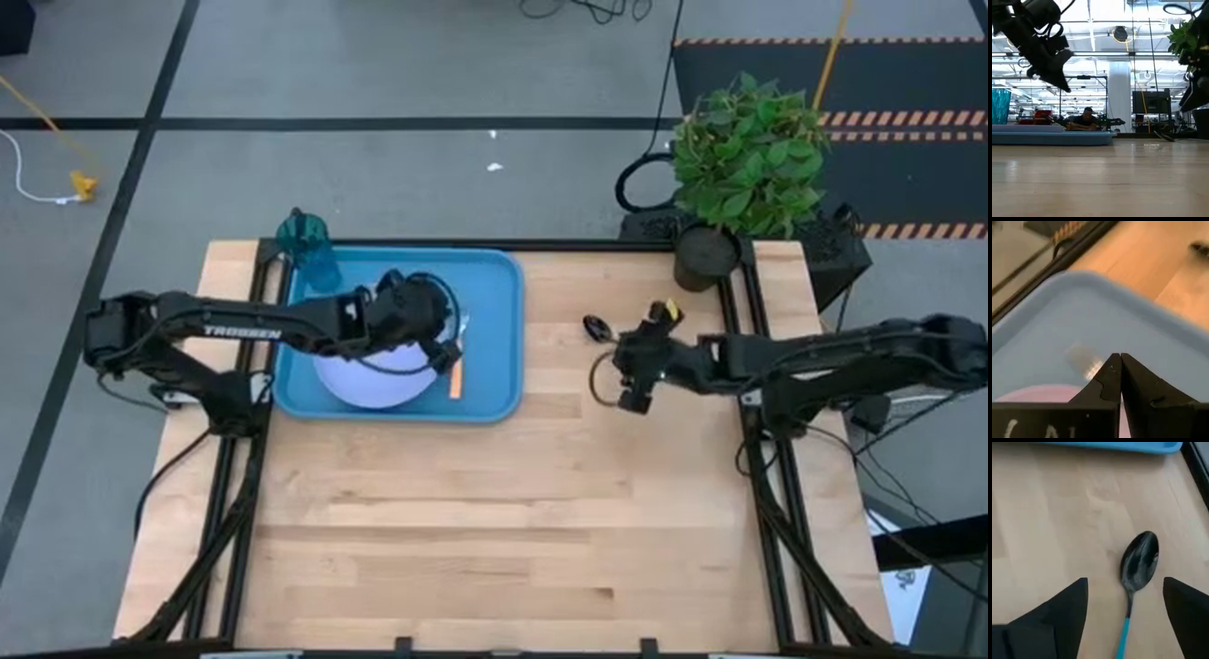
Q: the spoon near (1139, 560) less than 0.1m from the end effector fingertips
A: Yes.
